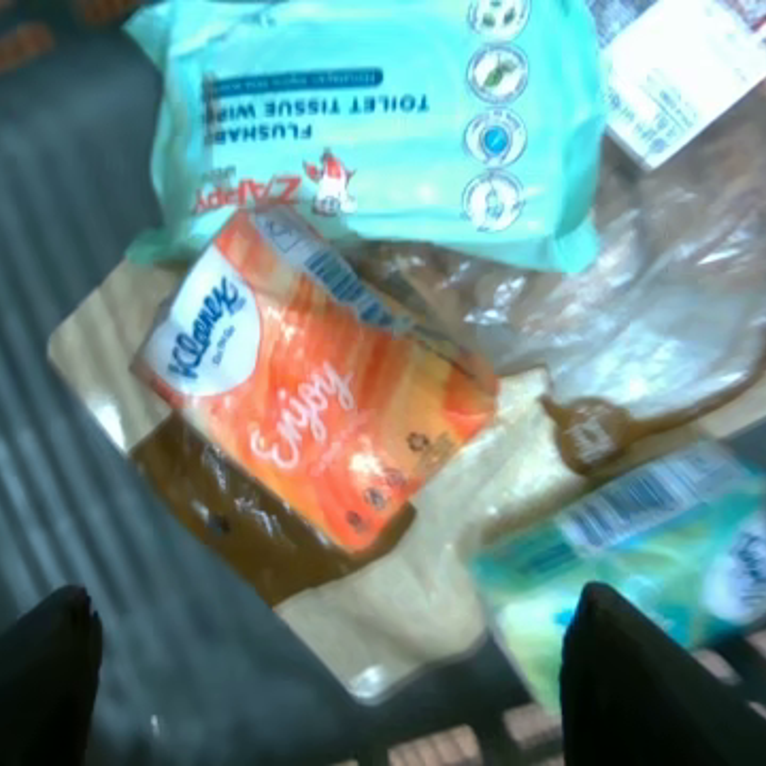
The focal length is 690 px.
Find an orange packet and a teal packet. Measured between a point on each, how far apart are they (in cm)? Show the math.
Orange packet: at (335, 396), depth ≈ 15.8 cm
Teal packet: at (401, 115), depth ≈ 16.7 cm
Offset across the image ≈ 7.0 cm
Depth offset = 16.7 - 15.8 = 0.9 cm
Straight-line distance = √(offset across the image² + depth offset²) = √(7.0² + 0.9²) = 7.1 cm
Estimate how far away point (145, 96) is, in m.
0.209
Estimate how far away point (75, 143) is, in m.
0.214
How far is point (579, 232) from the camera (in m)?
0.169
